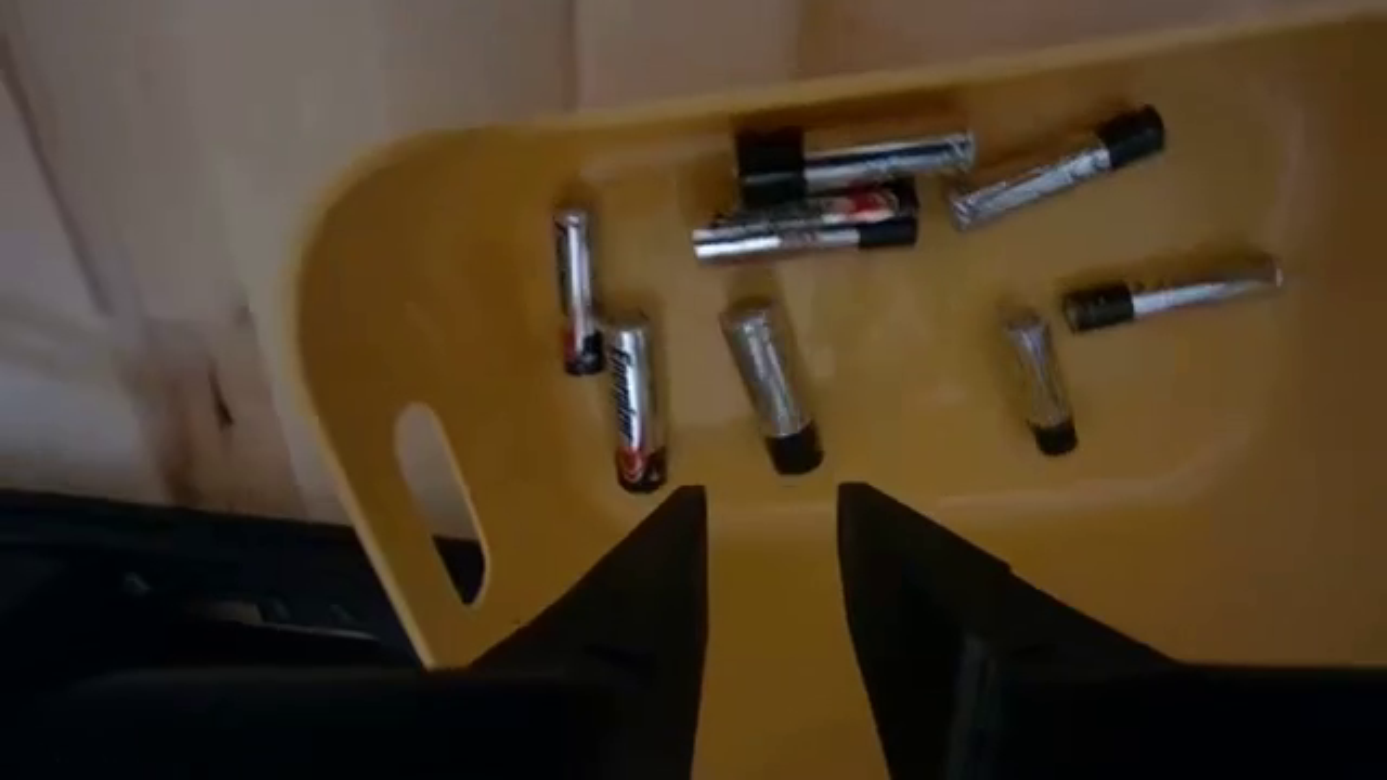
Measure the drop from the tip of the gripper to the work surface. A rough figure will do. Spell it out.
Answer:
eight centimetres
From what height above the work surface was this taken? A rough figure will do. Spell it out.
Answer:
seventeen centimetres
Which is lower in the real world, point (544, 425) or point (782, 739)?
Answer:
point (544, 425)
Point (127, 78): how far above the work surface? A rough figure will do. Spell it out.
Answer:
zero centimetres
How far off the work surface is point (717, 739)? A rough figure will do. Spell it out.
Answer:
seven centimetres
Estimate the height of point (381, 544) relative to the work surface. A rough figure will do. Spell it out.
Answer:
eight centimetres
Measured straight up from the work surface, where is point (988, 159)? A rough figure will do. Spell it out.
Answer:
zero centimetres
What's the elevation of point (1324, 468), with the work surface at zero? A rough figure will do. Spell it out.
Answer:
three centimetres
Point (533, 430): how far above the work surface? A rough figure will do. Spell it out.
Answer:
two centimetres
